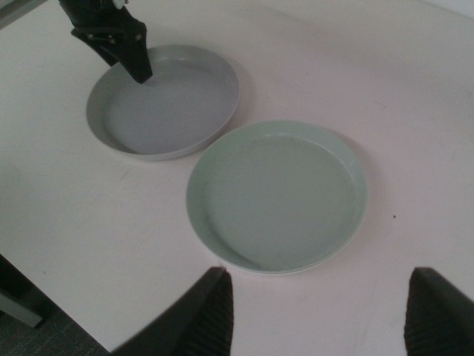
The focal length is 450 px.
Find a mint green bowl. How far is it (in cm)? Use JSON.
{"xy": [278, 191], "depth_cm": 46.8}
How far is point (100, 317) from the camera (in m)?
0.412
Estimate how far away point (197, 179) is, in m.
0.464
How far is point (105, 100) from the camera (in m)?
0.561
